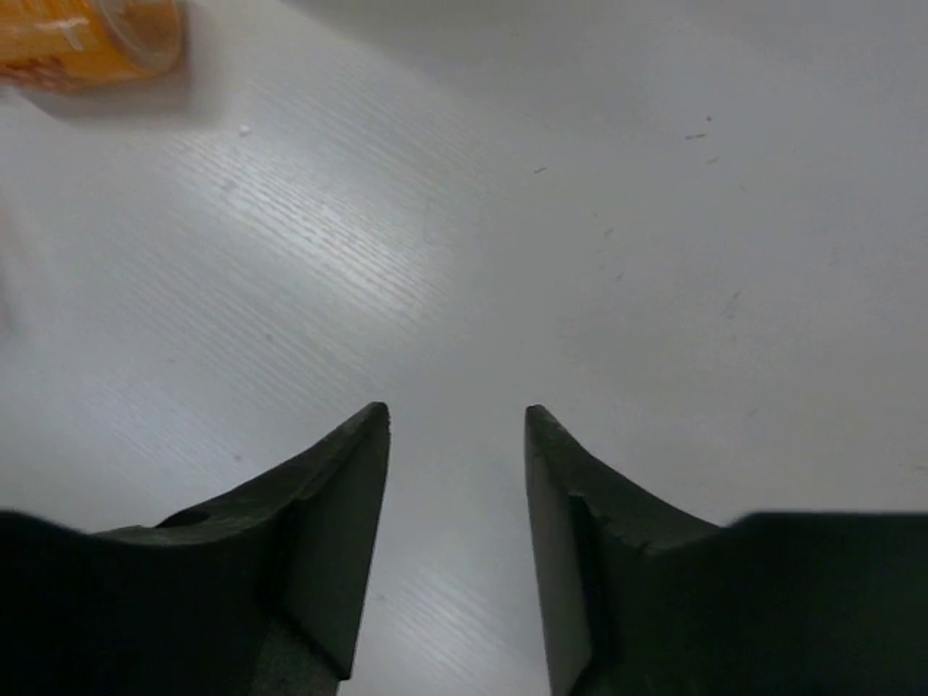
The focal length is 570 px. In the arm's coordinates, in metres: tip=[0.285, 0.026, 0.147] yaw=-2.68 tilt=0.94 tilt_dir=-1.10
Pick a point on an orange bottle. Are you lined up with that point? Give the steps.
Orange bottle: at (87, 36)
Where the gripper would land if it went straight down: (470, 400)
Error right in the image: about -0.165 m
Error up in the image: about 0.156 m
Image right, in the arm's axes = (cos(yaw), sin(yaw)) = (cos(-2.68), sin(-2.68)) = (-0.895, -0.445)
Image up, in the arm's axes = (-sin(yaw), cos(yaw)) = (0.445, -0.895)
Move = error right * image right + error up * image up = -0.165 * (-0.895, -0.445) + 0.156 * (0.445, -0.895) = (0.217, -0.066) m
Target = tip + move = (0.285, 0.026) + (0.217, -0.066) = (0.502, -0.040) m
Distance to move = sqrt(0.217^2 + (-0.066)^2) = 0.227 m
Lined up (within 0.02 m)? 0.227 >= 0.02, so no
